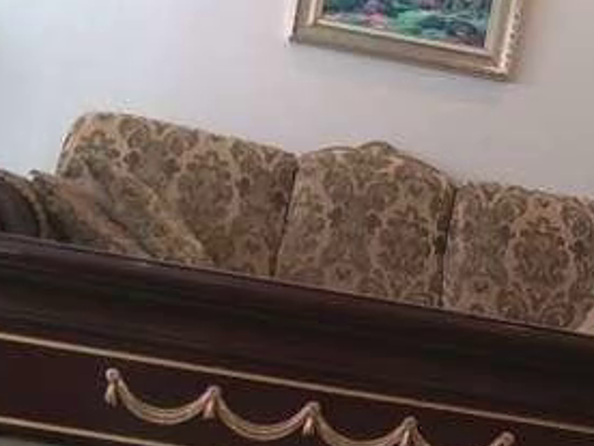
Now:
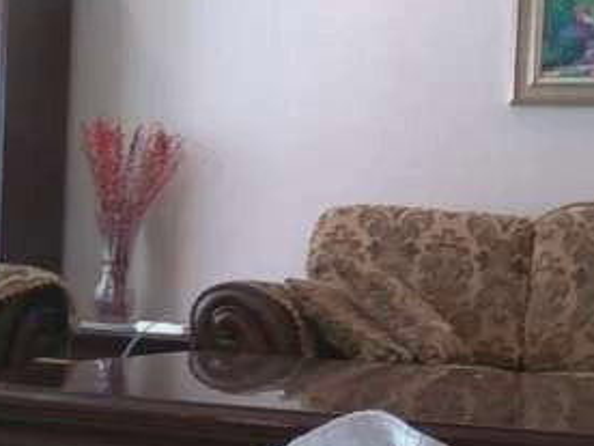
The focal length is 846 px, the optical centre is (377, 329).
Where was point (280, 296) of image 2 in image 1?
[23, 186]
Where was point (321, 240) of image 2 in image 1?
[76, 143]
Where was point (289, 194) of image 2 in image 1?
[44, 93]
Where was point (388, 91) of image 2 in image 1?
[165, 2]
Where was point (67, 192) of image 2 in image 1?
out of view
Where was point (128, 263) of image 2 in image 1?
out of view
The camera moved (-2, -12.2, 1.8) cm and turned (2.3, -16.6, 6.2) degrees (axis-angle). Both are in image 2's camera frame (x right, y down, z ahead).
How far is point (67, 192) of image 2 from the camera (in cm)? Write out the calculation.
In image 1: out of view, so can't triangulate
Estimated depth: about 347.7 cm
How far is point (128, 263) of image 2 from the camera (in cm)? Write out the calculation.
In image 1: out of view, so can't triangulate
Estimated depth: about 324.6 cm
